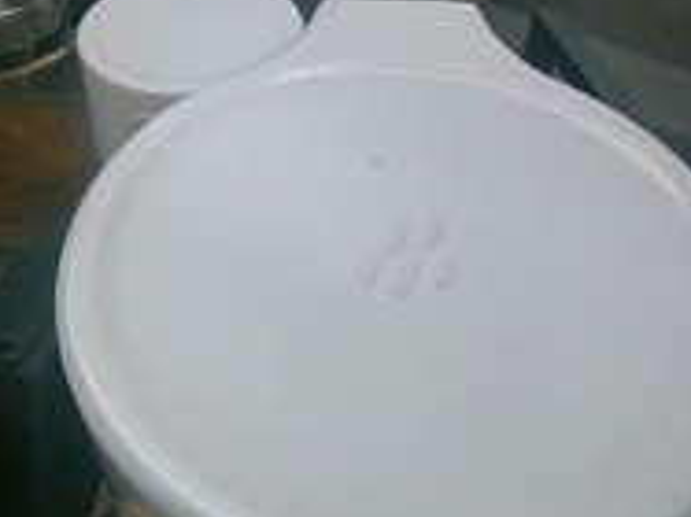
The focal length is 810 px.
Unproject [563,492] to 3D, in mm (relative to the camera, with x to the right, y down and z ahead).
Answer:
(16, 17, 62)

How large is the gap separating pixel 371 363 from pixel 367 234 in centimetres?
1.4

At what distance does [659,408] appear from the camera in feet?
0.221

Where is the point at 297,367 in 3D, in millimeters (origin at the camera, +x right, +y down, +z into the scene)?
(-4, 9, 68)

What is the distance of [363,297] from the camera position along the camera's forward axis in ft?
0.239

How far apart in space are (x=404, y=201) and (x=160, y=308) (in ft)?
0.087

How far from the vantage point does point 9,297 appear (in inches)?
3.16

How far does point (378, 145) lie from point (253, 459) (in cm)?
3.8

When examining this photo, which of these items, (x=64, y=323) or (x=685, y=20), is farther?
(x=685, y=20)

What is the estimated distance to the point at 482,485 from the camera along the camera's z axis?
0.203ft

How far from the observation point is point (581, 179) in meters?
0.084

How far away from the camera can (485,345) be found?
0.070 meters

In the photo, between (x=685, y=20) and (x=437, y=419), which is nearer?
(x=437, y=419)

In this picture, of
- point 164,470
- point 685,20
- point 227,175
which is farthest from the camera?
point 685,20

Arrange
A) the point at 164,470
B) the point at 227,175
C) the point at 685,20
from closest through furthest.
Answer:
the point at 164,470, the point at 227,175, the point at 685,20

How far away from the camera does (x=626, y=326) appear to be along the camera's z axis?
73 millimetres

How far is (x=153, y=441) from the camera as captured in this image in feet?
0.204

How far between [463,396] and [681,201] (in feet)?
0.110

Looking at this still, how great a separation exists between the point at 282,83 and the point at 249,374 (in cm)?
3.9

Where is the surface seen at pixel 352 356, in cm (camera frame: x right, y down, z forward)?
(0.1, 0.8, 6.9)

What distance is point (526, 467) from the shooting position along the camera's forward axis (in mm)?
63

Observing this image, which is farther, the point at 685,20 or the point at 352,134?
the point at 685,20
